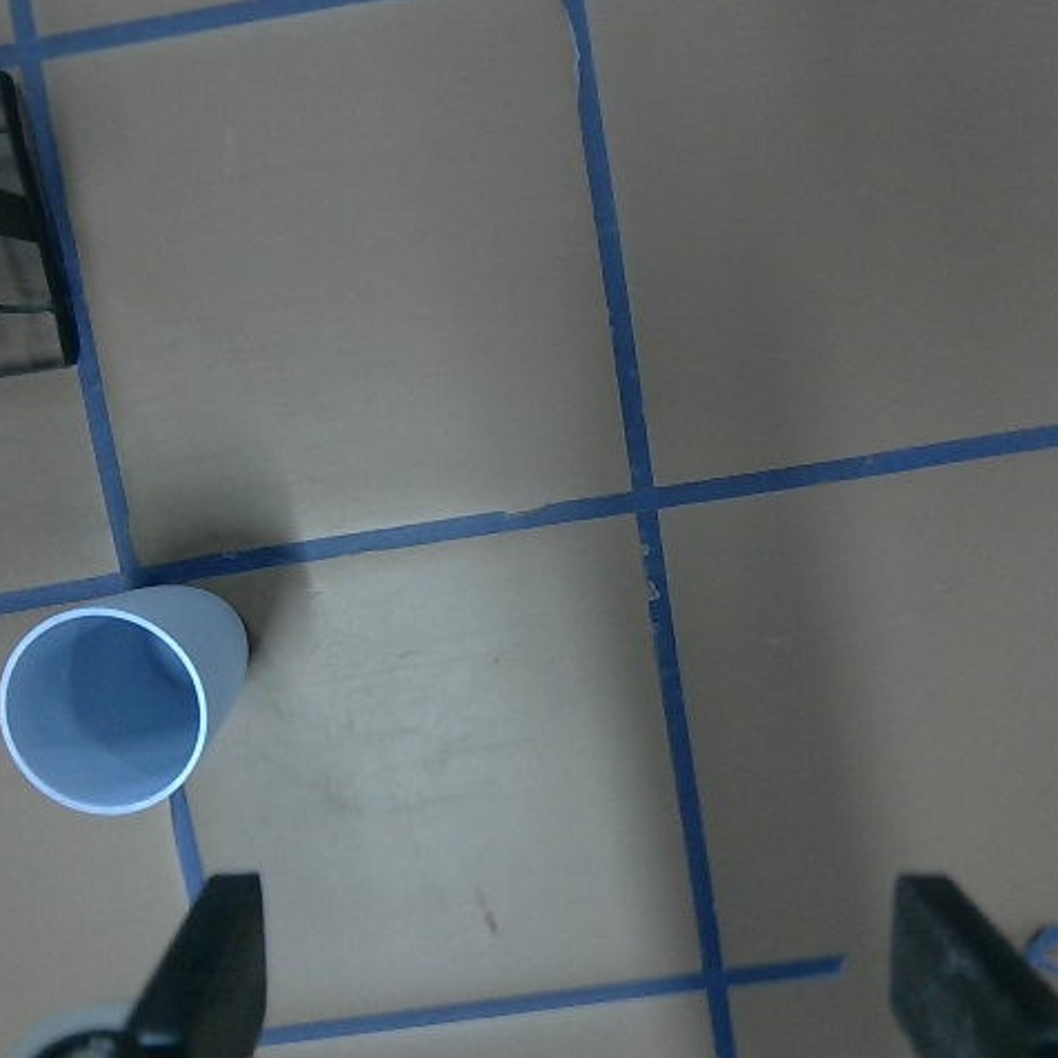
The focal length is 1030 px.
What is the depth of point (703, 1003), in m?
0.50
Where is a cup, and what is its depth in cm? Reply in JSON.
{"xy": [121, 685], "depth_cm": 46.5}
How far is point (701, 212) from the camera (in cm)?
45.0
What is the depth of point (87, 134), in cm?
45.3
